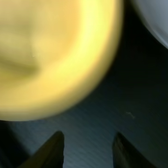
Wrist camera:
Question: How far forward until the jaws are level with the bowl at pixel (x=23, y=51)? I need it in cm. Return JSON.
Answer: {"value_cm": 6.3}

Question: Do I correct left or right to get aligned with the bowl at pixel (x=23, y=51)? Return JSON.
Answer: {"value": "left"}

